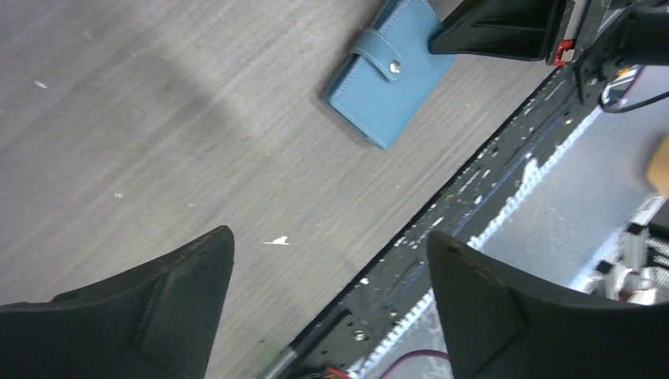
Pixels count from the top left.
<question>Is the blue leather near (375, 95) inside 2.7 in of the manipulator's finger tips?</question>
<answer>No</answer>
